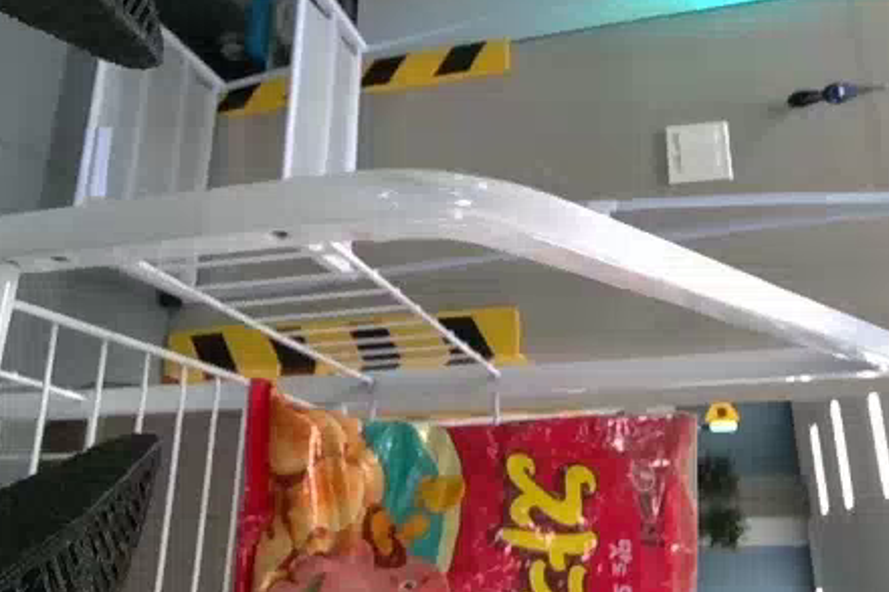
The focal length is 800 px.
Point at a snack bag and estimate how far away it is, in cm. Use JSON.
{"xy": [477, 578], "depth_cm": 33.6}
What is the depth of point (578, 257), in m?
0.239
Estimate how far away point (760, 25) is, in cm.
158.4
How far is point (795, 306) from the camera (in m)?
0.317
